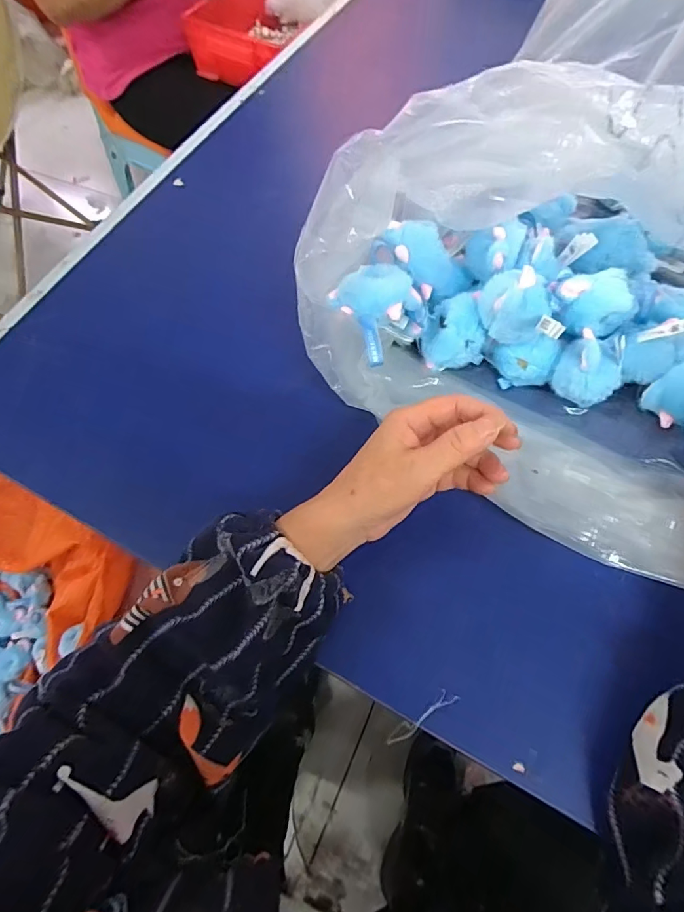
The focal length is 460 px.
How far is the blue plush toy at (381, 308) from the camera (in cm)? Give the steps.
Endpoints: (335, 288), (383, 363)
Physical span ≈ 7.2 cm
Apparent span = √((383 − 335)² + (363 − 288)²) = 89 px
Distance from the camera = focal length × physical span / apparent span = 460 × 7.2 / 89 = 37.2 cm
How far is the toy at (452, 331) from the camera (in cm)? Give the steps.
Endpoints: (459, 293), (459, 369)
Physical span ≈ 6.5 cm
Apparent span = 369 − 293 = 76 px
Distance from the camera = focal length × physical span / apparent span = 460 × 6.5 / 76 = 39.3 cm
